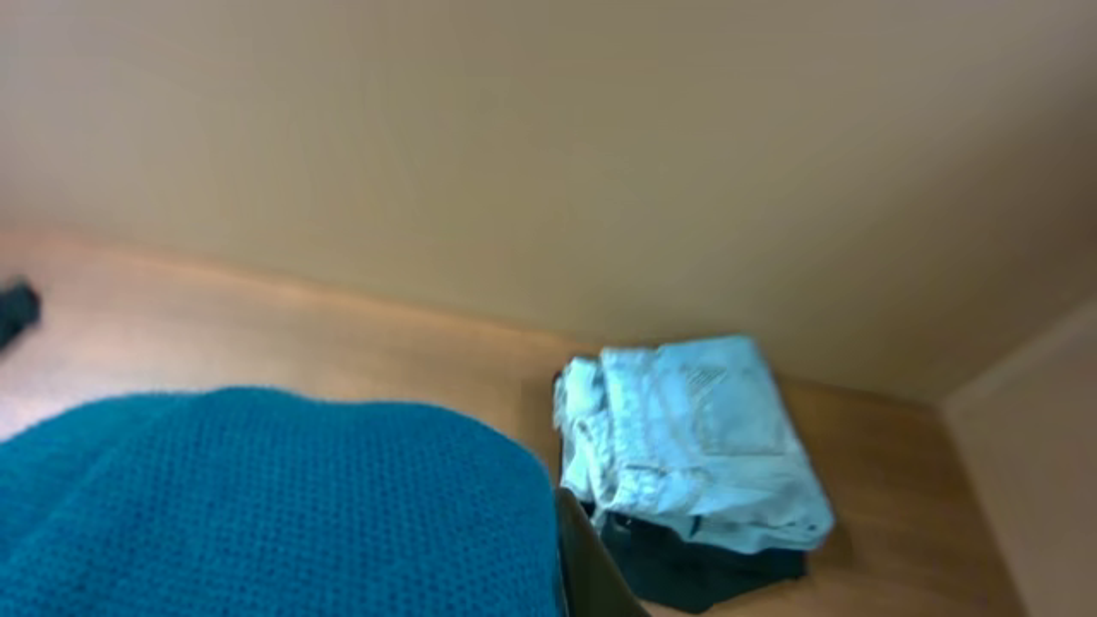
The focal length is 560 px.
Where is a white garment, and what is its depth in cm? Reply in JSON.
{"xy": [683, 451], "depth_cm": 58.9}
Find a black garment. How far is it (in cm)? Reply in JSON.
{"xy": [688, 575], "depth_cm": 56.5}
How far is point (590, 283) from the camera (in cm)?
70.7
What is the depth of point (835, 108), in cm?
49.3
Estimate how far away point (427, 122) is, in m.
0.566
